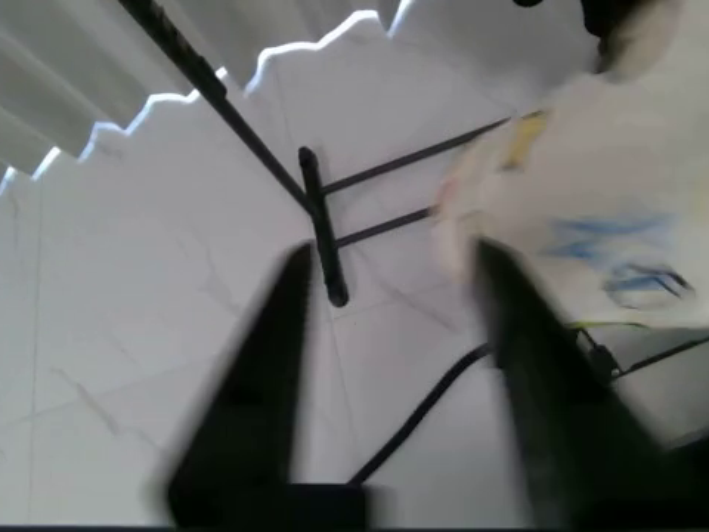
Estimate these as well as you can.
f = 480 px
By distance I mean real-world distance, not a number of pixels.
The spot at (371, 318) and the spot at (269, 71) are 30.4 inches apart.
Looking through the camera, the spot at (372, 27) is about 50.4 inches away.
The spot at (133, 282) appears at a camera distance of 47.9 inches.
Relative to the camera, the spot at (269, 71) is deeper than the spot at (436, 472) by 17.6 inches.
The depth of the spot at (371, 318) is 40.2 inches.
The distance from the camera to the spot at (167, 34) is 22.4 inches.
